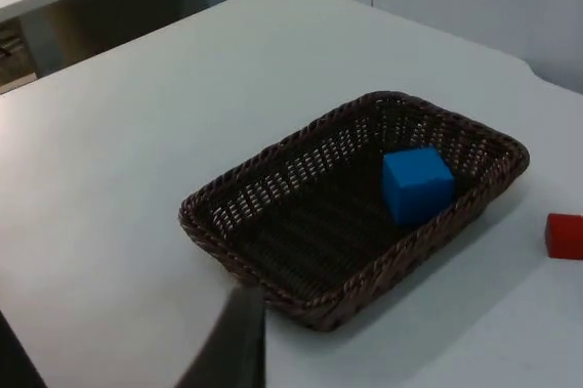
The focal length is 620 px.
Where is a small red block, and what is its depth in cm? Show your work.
Pixel: (565, 235)
Opposite edges: (564, 214), (564, 258)
Span in the image = 258 - 214 = 44 px
Actual span ≈ 3.9 cm
Distance = focal length * actual span / span in the image = 620 * 3.9 / 44 = 55.0 cm
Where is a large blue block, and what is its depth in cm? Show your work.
Pixel: (418, 184)
Opposite edges: (382, 192), (455, 181)
Span in the image = sqrt((455 - 382)^2 + (192 - 181)^2) = 74 px
Actual span ≈ 7.1 cm
Distance = focal length * actual span / span in the image = 620 * 7.1 / 74 = 59.5 cm
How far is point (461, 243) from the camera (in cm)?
58.7
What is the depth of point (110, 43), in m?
1.727
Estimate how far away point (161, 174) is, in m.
0.718
